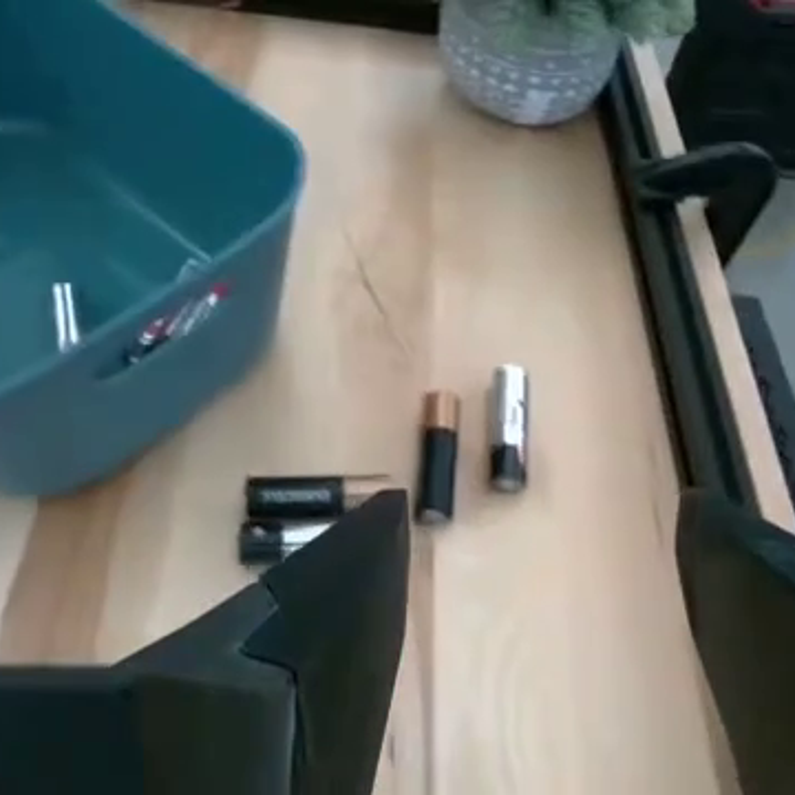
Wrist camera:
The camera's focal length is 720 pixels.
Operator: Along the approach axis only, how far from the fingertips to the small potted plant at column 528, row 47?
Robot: Roughly 265 mm.
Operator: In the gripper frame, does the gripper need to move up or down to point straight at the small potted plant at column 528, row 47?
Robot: Up.
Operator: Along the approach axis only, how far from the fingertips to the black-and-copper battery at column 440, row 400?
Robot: Roughly 153 mm.
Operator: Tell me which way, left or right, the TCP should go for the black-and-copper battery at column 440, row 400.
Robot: Left.
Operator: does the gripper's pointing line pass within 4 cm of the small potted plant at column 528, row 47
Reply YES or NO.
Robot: NO.
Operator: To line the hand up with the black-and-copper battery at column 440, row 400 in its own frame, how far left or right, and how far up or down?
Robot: 23 mm to the left, 38 mm down.
